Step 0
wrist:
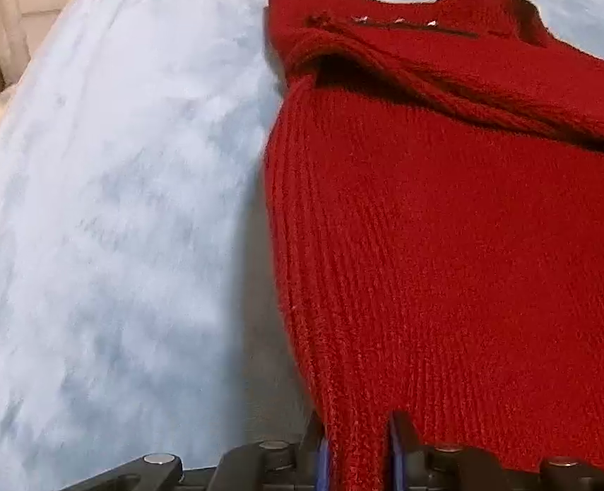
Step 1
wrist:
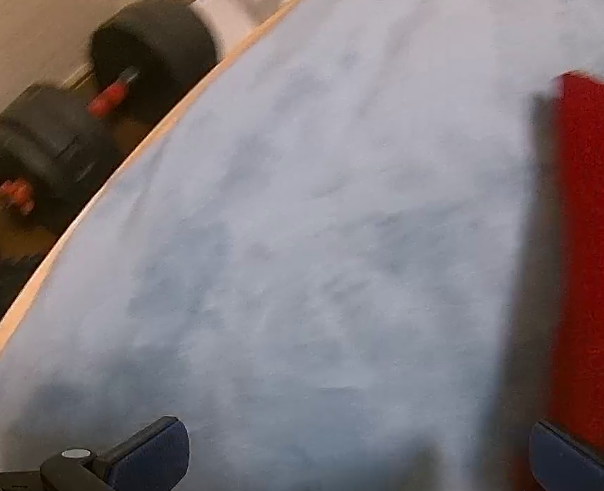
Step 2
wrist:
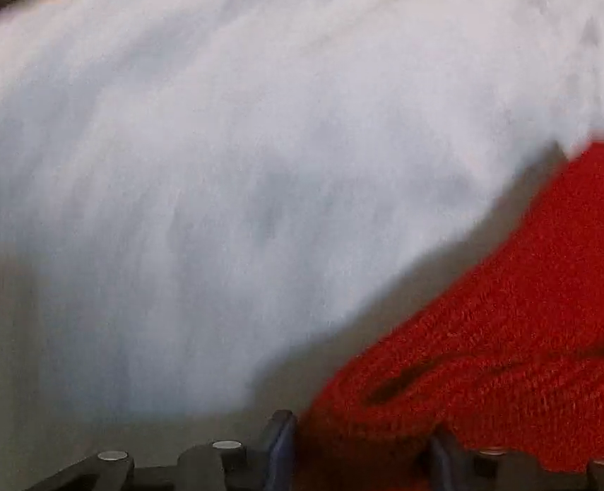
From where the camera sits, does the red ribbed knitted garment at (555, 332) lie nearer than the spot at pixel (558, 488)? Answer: nope
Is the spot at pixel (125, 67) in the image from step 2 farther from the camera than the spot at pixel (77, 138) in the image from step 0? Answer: nope
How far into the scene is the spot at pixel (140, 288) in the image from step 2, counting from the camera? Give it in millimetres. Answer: 152
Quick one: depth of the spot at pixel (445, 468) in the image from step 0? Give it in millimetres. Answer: 93
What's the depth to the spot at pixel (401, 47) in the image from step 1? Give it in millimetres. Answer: 300
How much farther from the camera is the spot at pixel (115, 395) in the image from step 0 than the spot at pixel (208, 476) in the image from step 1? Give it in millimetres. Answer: 82
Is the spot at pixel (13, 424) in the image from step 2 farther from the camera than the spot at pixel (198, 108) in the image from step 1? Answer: nope
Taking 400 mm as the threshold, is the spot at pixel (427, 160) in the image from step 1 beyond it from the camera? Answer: nope
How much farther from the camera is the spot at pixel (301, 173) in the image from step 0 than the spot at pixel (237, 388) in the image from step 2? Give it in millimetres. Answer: 101
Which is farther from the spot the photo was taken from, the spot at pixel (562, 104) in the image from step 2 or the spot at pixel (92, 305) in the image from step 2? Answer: spot at pixel (562, 104) in the image from step 2
